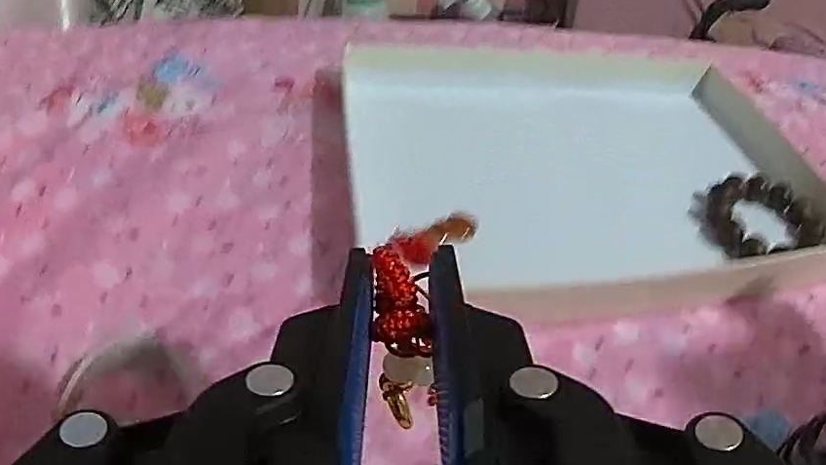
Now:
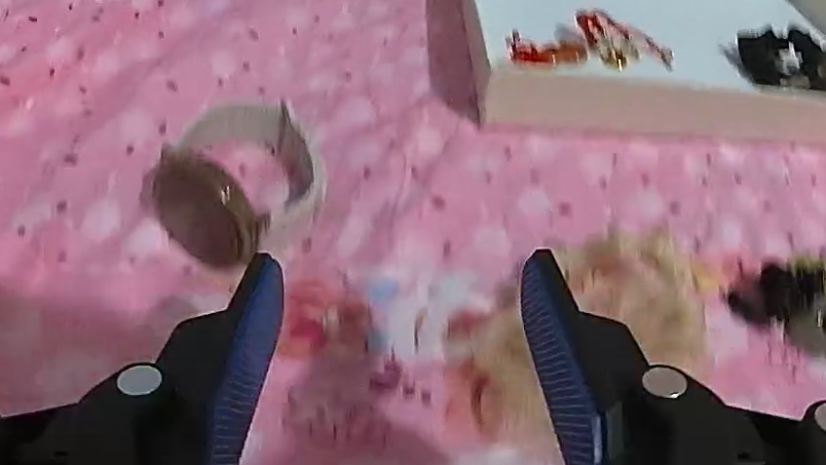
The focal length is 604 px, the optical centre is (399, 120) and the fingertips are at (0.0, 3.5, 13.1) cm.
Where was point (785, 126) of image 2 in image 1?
[686, 292]
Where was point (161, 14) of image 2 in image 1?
[44, 201]
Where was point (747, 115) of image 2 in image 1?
[645, 294]
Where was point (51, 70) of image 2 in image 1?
out of view
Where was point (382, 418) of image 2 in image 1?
out of view
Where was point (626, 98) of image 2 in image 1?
[509, 301]
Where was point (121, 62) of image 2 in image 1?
[10, 259]
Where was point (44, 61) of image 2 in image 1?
out of view
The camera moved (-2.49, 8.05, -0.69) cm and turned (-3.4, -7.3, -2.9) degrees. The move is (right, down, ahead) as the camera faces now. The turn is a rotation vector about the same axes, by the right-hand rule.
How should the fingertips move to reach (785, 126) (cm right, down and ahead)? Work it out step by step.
Match in image 1: (686, 292)
Lens distortion: too large to triangulate
Depth ≈ 27.3 cm
Right of the camera ≈ 20.5 cm
Down from the camera ≈ 0.3 cm
From the fingertips = (right, down, depth) - fingertips = (20.5, 0.3, 27.3) - (0.0, 3.5, 13.1) = (20.5, -3.2, 14.2) cm
Between the fingers? no
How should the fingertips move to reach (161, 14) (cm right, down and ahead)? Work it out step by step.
Match in image 1: (44, 201)
Lens distortion: too large to triangulate
Depth ≈ 33.4 cm
Right of the camera ≈ -14.1 cm
Down from the camera ≈ -6.3 cm
From the fingertips = (right, down, depth) - fingertips = (-14.1, -6.3, 33.4) - (0.0, 3.5, 13.1) = (-14.1, -9.8, 20.3) cm
Between the fingers? no
